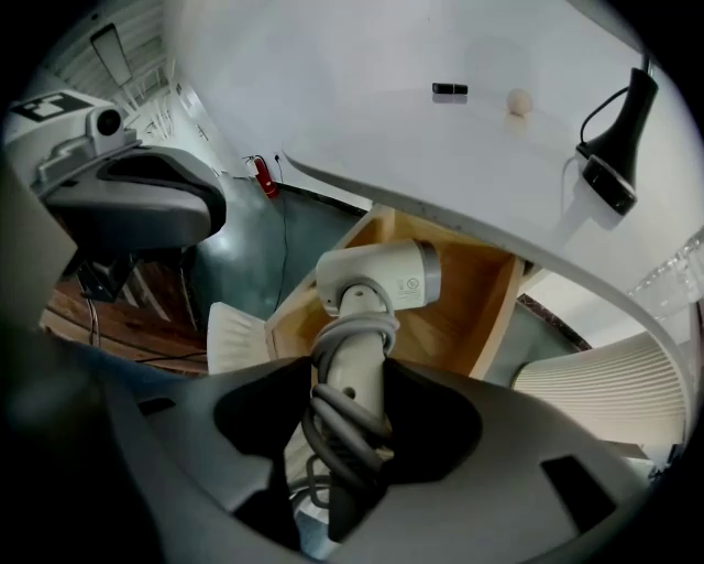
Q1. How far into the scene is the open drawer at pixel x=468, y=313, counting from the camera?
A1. 24.0 cm

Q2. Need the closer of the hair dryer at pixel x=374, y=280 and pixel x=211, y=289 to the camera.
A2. the hair dryer at pixel x=374, y=280

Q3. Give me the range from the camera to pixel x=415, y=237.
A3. 29.8 cm

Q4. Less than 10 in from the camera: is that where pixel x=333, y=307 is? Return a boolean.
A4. true

